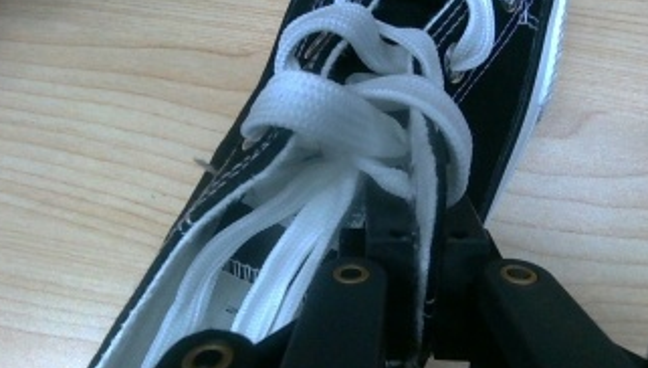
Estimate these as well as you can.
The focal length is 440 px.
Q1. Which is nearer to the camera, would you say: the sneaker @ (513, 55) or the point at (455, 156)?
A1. Closer: the point at (455, 156)

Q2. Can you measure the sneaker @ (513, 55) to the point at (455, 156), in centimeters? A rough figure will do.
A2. Approximately 6 cm.

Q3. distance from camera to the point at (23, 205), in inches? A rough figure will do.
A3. Roughly 7 in.

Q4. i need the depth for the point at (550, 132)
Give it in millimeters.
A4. I'd say 153 mm.

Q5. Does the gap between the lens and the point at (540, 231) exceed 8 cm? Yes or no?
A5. yes

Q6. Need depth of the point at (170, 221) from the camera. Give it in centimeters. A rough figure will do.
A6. About 16 cm from the camera.

